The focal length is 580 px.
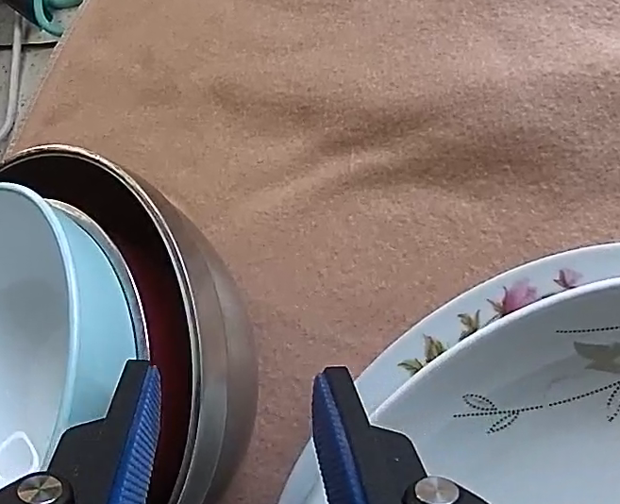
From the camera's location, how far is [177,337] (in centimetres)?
14.0

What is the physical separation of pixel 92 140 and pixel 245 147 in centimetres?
8.8

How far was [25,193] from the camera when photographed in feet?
0.47

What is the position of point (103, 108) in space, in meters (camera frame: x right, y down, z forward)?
(-0.100, -0.071, 0.267)

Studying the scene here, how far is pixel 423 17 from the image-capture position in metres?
0.21

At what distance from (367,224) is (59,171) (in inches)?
4.09

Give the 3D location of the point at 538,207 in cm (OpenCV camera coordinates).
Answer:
(7.5, -1.4, 18.0)

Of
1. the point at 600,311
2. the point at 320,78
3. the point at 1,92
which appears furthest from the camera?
the point at 1,92

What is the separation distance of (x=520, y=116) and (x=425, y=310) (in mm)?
73

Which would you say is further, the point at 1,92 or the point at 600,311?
the point at 1,92

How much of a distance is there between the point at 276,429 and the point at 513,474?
86 mm

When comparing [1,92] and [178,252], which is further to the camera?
[1,92]

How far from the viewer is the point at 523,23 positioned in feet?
0.64

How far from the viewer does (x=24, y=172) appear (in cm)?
17.1

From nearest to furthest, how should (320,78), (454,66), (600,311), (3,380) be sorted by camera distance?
(600,311) < (3,380) < (454,66) < (320,78)

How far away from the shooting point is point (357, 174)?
0.21 metres

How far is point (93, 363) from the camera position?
0.12 metres

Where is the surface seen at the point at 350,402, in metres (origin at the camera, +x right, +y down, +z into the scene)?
(0.008, 0.028, 0.106)

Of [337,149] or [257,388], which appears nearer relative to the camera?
[257,388]

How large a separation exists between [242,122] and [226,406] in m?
0.13

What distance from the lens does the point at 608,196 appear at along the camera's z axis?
17.2cm

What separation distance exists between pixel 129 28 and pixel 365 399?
0.22 meters

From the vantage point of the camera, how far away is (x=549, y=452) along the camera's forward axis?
0.14 metres
